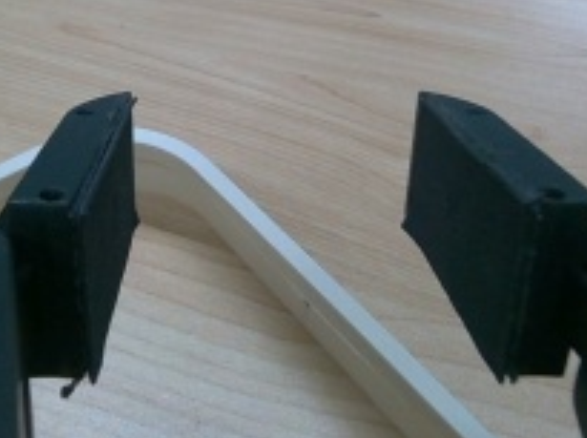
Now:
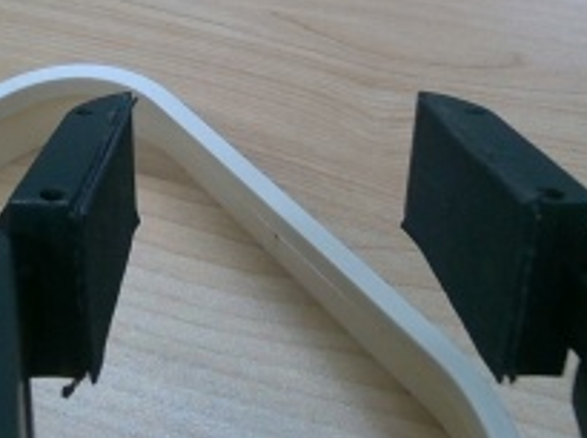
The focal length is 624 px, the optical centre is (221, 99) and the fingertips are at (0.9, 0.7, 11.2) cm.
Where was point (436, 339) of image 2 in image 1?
[459, 413]
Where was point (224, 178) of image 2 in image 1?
[251, 238]
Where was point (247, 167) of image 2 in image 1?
[272, 227]
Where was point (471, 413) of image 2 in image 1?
out of view
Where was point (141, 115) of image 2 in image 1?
[169, 168]
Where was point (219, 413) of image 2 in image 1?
out of view
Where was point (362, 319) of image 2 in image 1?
[389, 392]
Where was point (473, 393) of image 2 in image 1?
out of view
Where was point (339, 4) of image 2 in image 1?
[365, 70]
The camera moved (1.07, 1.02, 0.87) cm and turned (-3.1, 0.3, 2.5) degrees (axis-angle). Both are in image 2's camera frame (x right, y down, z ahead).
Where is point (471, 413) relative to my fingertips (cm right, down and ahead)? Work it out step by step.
In image 1: out of view, so can't triangulate
Depth by eye ≈ 13.1 cm
Right of the camera = (x − centre x) × depth ÷ focal length = (471 − 221) × 13.1 ÷ 624 = 5.2 cm
Down from the camera = (y − centre y) × depth ÷ focal length = (413 − 99) × 13.1 ÷ 624 = 6.6 cm
Offset = (right, down, depth) − fingertips = (5.2, 6.6, 13.1) − (0.9, 0.7, 11.2) = (4.3, 5.9, 1.9) cm
Would the fingertips close on that exact spot? no
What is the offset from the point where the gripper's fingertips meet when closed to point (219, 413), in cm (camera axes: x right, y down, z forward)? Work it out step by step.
In image 1: out of view, so can't triangulate
Depth by eye ≈ 15.2 cm
Right of the camera = (x − centre x) × depth ÷ focal length = (219 − 221) × 15.2 ÷ 624 = 0.0 cm
Down from the camera = (y − centre y) × depth ÷ focal length = (413 − 99) × 15.2 ÷ 624 = 7.6 cm
Offset = (right, down, depth) − fingertips = (0.0, 7.6, 15.2) − (0.9, 0.7, 11.2) = (-0.9, 6.9, 4.0) cm
Would the fingertips close on that exact spot? no
